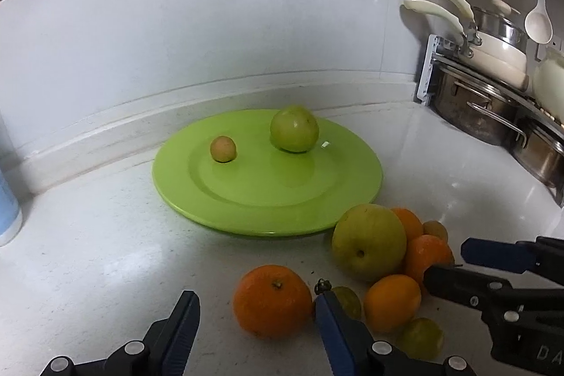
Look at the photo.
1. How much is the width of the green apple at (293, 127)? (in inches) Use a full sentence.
Side to side, the width of the green apple at (293, 127) is about 1.9 inches.
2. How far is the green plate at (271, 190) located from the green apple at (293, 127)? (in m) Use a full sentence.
The real-world distance between the green plate at (271, 190) and the green apple at (293, 127) is approximately 0.073 meters.
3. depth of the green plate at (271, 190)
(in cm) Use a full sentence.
The green plate at (271, 190) has a depth from the camera of 22.9 centimeters.
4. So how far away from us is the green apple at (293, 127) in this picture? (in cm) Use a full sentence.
Relative to the camera, the green apple at (293, 127) sits at a depth of 24.9 centimeters.
